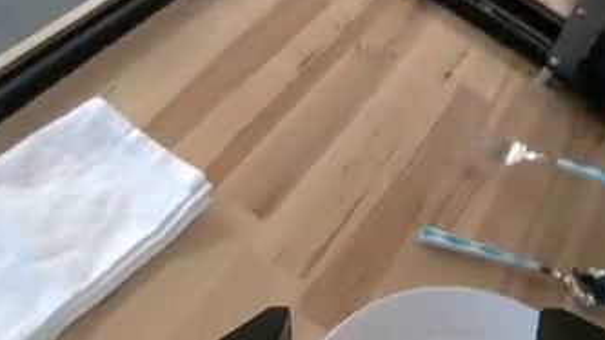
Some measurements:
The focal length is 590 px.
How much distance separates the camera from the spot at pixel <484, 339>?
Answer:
It's 39.9 cm away.
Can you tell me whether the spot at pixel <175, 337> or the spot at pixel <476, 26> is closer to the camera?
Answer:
The spot at pixel <175, 337> is nearer.
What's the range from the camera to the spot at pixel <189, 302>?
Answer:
Depth: 38.2 cm.
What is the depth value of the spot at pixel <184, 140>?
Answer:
45.7 cm.
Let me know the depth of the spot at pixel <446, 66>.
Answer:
57.6 cm, roughly.
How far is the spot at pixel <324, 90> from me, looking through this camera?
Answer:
Depth: 52.0 cm.
